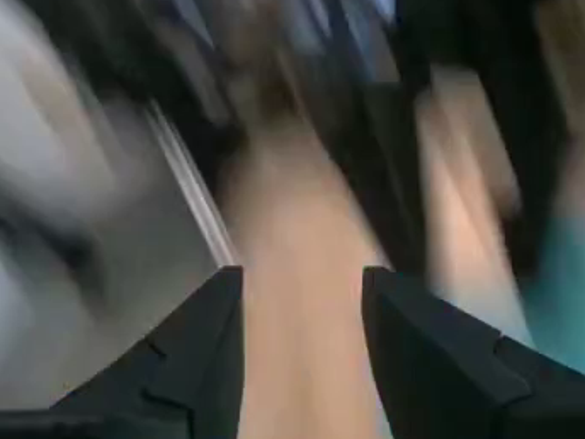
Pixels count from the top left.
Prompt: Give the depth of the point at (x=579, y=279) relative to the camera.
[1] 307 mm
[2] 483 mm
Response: 1

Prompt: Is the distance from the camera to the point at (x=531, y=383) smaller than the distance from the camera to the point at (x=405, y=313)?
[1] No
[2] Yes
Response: 2

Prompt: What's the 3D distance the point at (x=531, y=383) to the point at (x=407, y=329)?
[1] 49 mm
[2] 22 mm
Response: 2

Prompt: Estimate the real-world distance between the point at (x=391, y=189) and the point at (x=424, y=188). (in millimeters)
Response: 11 mm.

